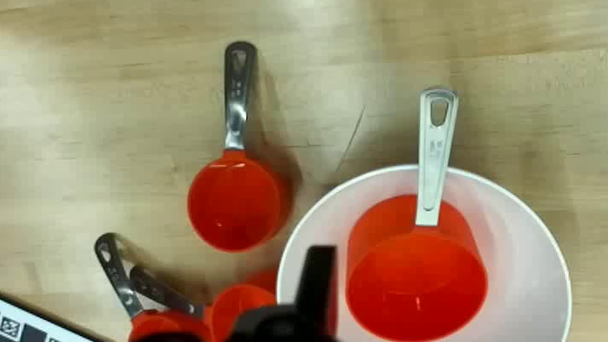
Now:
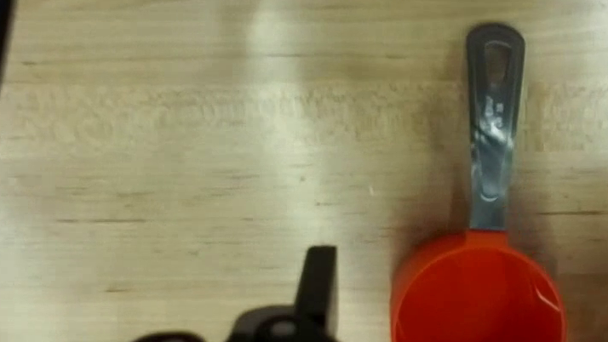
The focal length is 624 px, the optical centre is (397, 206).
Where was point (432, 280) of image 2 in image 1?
[214, 180]
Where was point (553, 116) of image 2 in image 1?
[282, 90]
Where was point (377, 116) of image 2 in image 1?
[189, 94]
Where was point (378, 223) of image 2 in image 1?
[199, 155]
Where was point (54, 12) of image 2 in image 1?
[27, 48]
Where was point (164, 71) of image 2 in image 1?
[80, 76]
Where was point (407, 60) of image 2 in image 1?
[199, 63]
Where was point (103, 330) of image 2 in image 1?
[64, 222]
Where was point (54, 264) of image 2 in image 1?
[36, 183]
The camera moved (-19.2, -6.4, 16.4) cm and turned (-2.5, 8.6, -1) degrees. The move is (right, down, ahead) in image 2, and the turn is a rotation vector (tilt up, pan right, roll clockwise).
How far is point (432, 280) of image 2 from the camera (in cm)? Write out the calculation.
Same point in image 1: (214, 180)
Lens distortion: small
Corrected for the turn = (214, 180) rotated by (2.5, -8.6, 1) degrees = (107, 146)
Parallax in x = 107 − 432 = -325 px
Pixels from centre = 107 − 397 = -290 px
Depth = (focal length × move right − pixels from centre × move ahead) ÷ parallax = (624 × (-19.2) − (-290) × 16.4) ÷ (-325) = (-11980.8 − (-4756)) ÷ (-325) = -7224.8 ÷ (-325) = 22.2 cm
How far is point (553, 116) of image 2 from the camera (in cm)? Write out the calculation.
Same point in image 1: (282, 90)
Lens distortion: small
Corrected for the turn = (282, 90) rotated by (2.5, -8.6, 1) degrees = (182, 53)
Parallax in x = 182 − 553 = -371 px
Pixels from centre = 182 − 397 = -215 px
Depth = (focal length × move right − pixels from centre × move ahead) ÷ parallax = (624 × (-19.2) − (-215) × 16.4) ÷ (-371) = (-11980.8 − (-3526)) ÷ (-371) = -8454.8 ÷ (-371) = 22.8 cm
